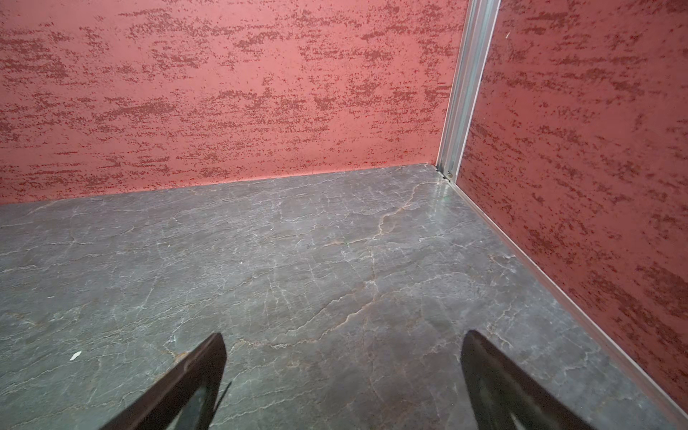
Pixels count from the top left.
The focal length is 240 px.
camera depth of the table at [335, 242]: 0.312 m.
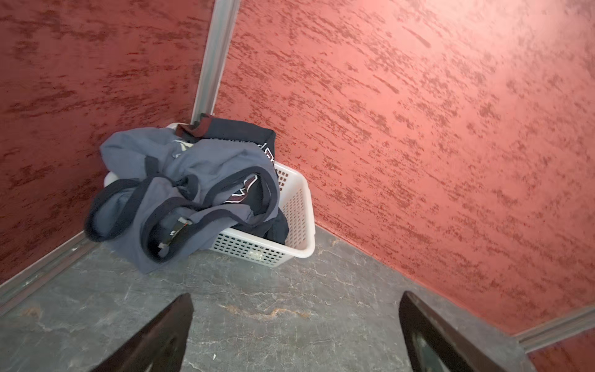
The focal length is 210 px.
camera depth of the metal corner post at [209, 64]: 0.469 m.
